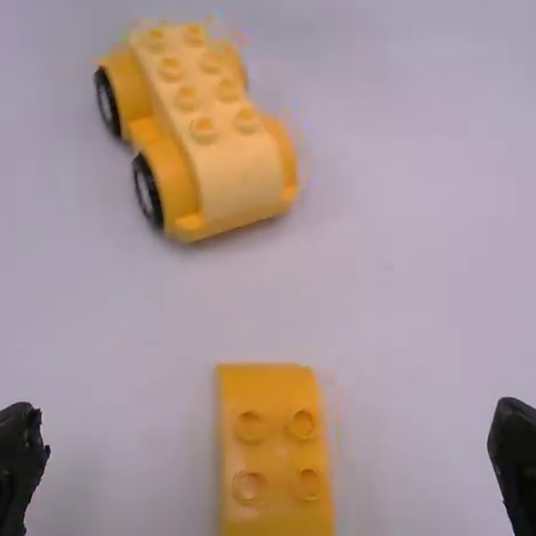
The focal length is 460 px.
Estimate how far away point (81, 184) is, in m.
0.189
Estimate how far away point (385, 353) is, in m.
0.178
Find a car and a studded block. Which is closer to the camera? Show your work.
Car: at (197, 130), depth: about 15.8 cm
Studded block: at (276, 452), depth: about 13.2 cm
Depths: 13.2 < 15.8
Answer: studded block
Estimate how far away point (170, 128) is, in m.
0.168
